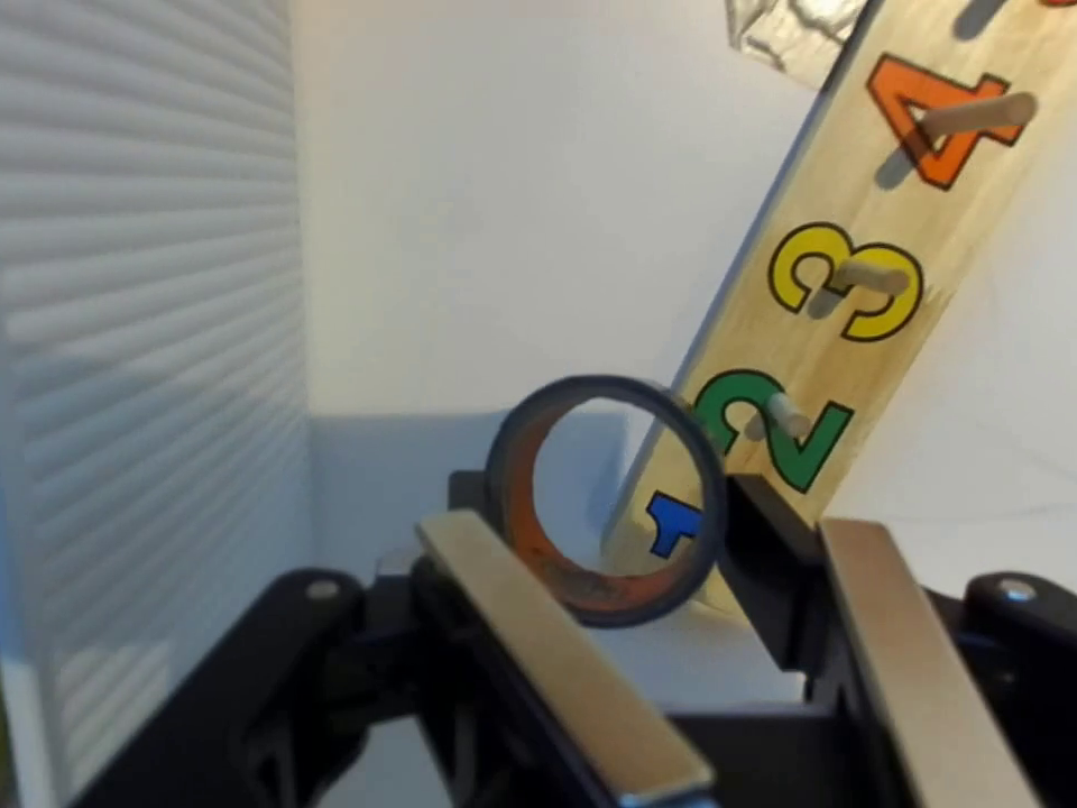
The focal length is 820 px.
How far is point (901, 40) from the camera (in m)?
0.208
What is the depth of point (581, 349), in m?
0.253
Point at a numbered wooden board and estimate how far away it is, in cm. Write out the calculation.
Location: (891, 192)
Edge pixels: (792, 157), (970, 262)
Apparent size = sqrt((970 - 792)^2 + (262 - 157)^2) = 207 px
Physical size ≈ 5.5 cm
Depth = focal length * physical size / apparent size = 820 * 5.5 / 207 = 21.8 cm
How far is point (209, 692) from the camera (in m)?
0.090
